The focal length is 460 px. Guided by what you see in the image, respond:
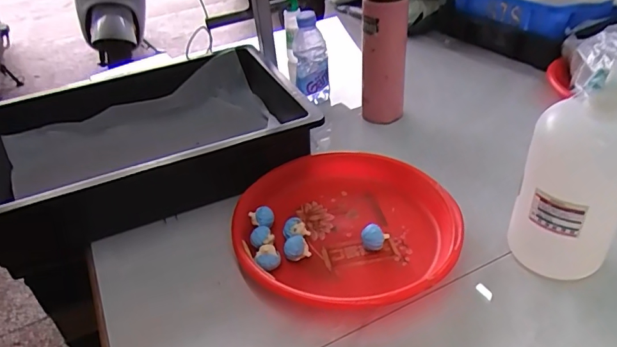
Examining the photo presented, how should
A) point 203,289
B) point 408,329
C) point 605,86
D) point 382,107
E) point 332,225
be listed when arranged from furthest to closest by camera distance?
point 382,107 → point 332,225 → point 203,289 → point 408,329 → point 605,86

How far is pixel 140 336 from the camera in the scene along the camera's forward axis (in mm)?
461

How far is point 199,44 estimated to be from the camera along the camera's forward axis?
0.859 metres

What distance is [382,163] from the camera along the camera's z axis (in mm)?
599

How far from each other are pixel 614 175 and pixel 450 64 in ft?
1.796

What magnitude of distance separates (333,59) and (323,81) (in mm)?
534

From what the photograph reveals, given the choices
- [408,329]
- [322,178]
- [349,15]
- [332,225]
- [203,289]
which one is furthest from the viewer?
[349,15]

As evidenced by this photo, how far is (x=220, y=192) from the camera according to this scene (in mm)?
596

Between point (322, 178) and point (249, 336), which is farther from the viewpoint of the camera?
point (322, 178)

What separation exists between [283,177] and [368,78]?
0.228 meters

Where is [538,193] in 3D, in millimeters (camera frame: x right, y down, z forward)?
(215, 19, 435)

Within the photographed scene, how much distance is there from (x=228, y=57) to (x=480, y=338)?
58.1 centimetres

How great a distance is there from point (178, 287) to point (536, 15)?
74.7cm

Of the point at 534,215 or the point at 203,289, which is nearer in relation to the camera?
the point at 534,215

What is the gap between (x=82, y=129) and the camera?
0.733 m

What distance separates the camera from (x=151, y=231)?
0.578 m

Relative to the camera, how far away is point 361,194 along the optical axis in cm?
59.2

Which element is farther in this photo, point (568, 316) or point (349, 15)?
point (349, 15)

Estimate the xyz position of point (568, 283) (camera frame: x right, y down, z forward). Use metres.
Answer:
(0.262, 0.111, 0.471)

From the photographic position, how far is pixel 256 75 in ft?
2.608

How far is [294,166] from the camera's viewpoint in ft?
2.004

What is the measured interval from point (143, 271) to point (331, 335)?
240mm

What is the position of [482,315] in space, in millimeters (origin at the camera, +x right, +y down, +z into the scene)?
(170, 139, 454)
